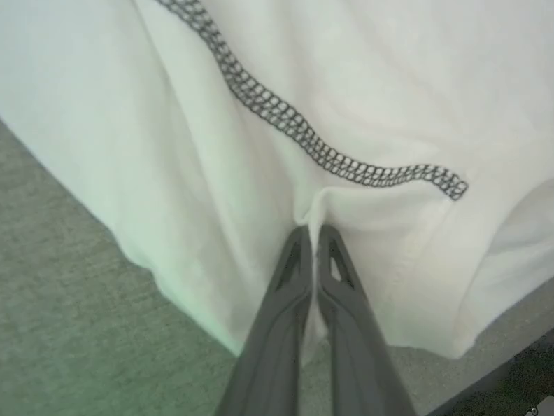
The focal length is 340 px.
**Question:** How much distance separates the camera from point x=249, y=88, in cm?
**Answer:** 10.2 cm

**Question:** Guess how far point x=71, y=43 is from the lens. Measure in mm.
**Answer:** 91 mm

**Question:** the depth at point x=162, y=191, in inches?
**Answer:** 3.6 in

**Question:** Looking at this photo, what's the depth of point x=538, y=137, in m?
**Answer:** 0.125 m

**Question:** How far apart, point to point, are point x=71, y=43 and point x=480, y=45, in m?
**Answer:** 0.137 m

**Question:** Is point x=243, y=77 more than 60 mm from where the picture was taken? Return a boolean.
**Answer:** True

